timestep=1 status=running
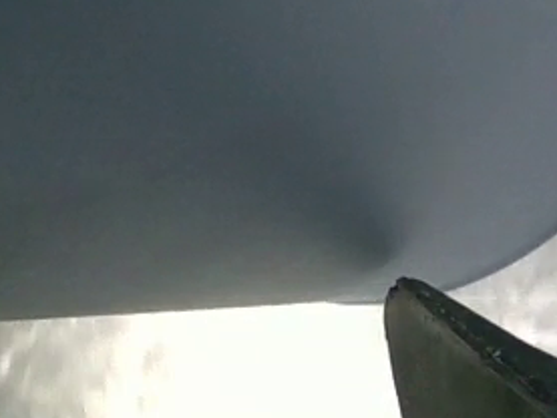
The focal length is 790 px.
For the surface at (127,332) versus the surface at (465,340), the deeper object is the surface at (127,332).
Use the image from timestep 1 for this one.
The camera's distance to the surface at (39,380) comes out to 30.9 centimetres.
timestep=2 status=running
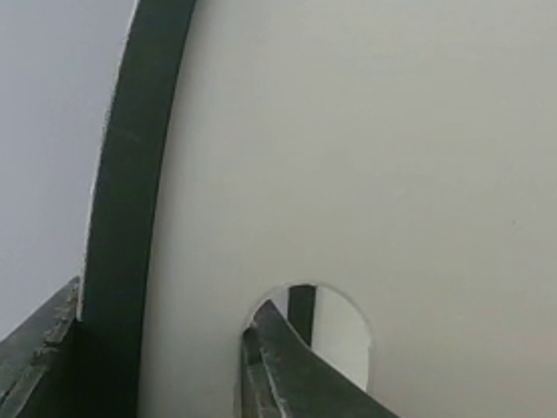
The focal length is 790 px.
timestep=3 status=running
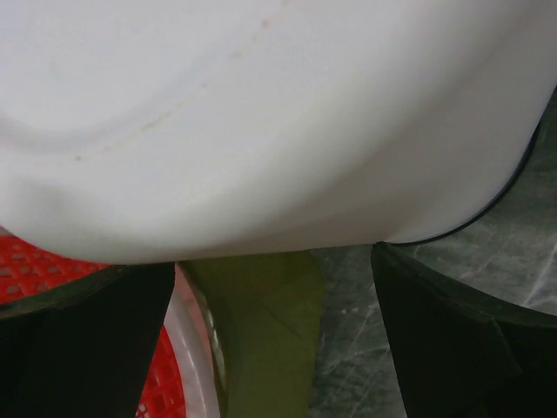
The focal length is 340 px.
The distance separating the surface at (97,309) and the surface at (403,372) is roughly 9.4 centimetres.
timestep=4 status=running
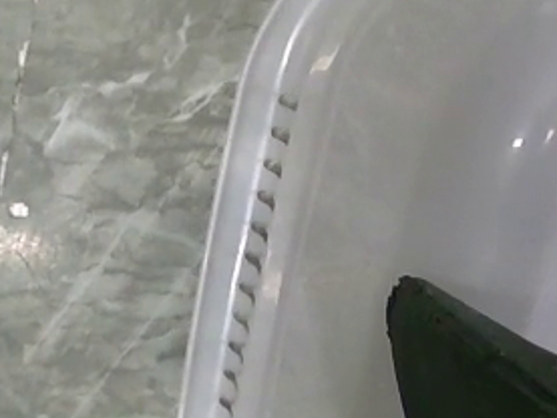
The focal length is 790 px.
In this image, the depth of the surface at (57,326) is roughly 29.5 centimetres.
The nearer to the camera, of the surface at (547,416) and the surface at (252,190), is the surface at (547,416).
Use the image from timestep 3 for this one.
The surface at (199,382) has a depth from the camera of 14.0 centimetres.
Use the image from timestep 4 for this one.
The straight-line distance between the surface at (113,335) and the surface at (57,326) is 2.2 centimetres.
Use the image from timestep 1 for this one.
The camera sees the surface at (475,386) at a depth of 10.6 centimetres.
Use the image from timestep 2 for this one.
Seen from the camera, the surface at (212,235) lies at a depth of 11.3 centimetres.
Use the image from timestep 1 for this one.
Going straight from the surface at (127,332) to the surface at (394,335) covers 16.6 centimetres.
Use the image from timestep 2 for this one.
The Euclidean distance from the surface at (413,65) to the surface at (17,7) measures 59.5 centimetres.
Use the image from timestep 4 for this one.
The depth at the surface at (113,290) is 29.4 centimetres.
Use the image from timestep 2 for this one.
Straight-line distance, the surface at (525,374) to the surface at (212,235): 4.7 centimetres.
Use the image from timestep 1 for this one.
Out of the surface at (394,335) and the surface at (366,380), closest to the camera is the surface at (394,335).
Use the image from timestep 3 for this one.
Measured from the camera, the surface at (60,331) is 7.5 centimetres away.
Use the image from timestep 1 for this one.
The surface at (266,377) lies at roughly 27.3 centimetres from the camera.
